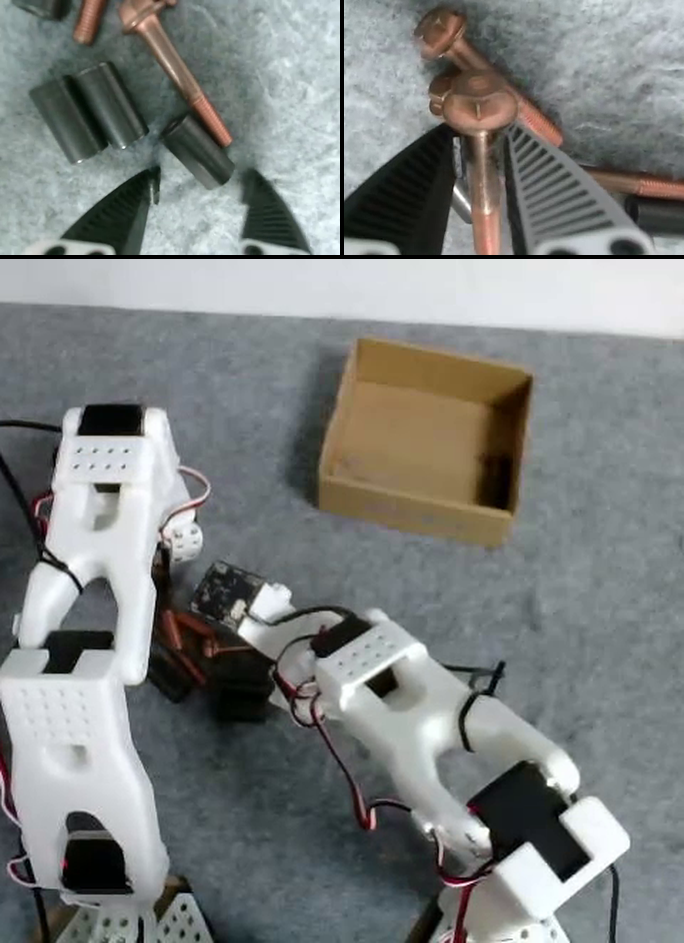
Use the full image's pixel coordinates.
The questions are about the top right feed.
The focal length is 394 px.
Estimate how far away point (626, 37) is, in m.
0.139
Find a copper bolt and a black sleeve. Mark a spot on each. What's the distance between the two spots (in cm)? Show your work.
Copper bolt: pixel (483, 168), depth ≈ 12.1 cm
Black sleeve: pixel (673, 217), depth ≈ 17.2 cm
Difference across the image ≈ 8.9 cm
Depth difference = 17.2 − 12.1 = 5.1 cm
Straight-line distance = √(difference across the image² + depth difference²) = √(8.9² + 5.1²) = 10.3 cm
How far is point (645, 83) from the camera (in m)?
0.148
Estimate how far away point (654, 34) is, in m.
0.138
